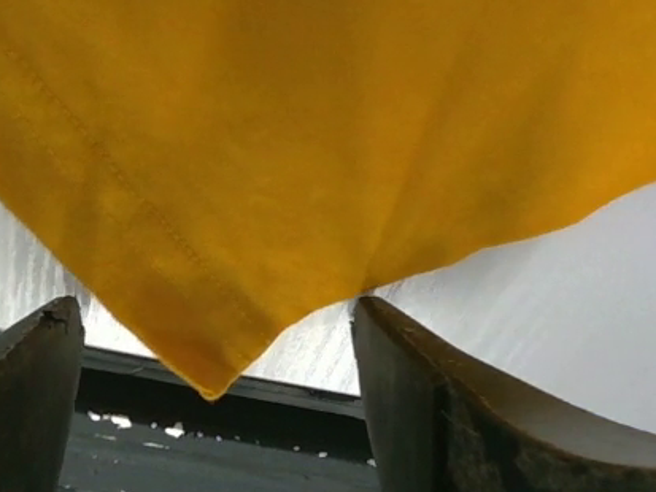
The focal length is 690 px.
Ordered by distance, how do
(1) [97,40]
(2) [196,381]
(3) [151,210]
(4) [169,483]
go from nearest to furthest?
(1) [97,40] → (3) [151,210] → (2) [196,381] → (4) [169,483]

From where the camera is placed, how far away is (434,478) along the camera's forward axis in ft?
0.328

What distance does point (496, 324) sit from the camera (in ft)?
0.546

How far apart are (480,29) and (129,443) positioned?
134mm

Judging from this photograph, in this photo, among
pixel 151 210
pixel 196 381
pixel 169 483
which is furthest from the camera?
pixel 169 483

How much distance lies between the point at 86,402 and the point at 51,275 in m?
0.044

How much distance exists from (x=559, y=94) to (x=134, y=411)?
12.2cm

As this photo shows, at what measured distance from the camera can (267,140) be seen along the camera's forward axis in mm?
124

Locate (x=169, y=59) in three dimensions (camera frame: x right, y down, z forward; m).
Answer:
(-0.026, -0.031, 0.110)

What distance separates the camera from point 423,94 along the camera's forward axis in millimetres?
122

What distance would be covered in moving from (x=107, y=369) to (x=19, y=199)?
0.054 metres

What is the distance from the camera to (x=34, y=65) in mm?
108

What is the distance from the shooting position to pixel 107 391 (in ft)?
0.542

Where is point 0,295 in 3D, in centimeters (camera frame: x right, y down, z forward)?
(-7.1, 1.1, 14.0)

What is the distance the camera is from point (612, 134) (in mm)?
130

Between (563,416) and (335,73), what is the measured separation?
0.063m

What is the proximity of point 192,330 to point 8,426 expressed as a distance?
0.191ft

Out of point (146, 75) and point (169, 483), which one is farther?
point (169, 483)

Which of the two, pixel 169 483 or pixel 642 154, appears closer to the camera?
pixel 642 154

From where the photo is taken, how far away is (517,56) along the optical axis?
0.119 m

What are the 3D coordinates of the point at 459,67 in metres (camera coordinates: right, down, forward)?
(0.021, -0.030, 0.119)

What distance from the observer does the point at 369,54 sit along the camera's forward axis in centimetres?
11.5

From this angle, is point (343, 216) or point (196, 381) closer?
point (343, 216)
